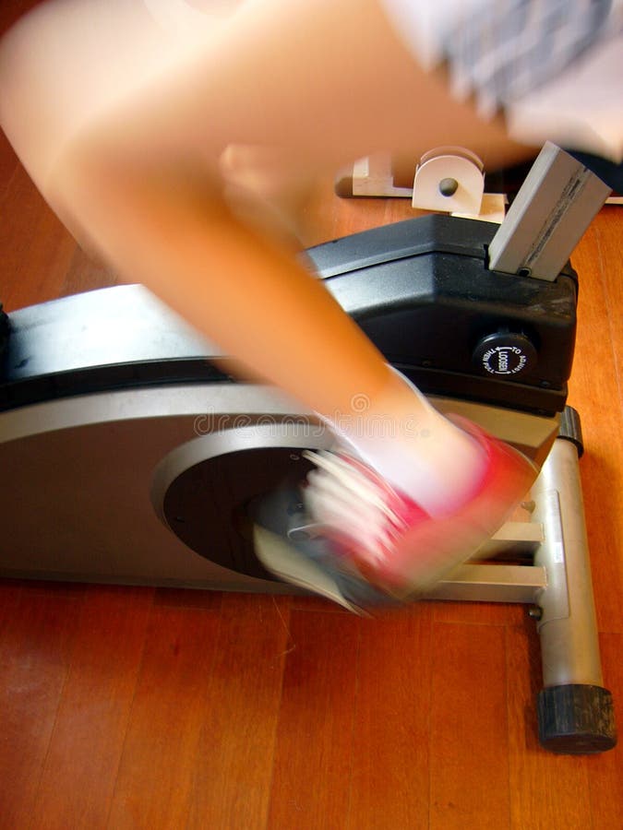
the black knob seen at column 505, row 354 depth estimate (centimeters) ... 104
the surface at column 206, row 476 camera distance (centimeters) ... 115
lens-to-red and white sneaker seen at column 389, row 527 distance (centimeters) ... 107
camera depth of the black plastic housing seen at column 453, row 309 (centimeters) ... 103
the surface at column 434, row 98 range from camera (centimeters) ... 80
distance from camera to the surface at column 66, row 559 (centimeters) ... 136
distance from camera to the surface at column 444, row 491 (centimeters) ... 101
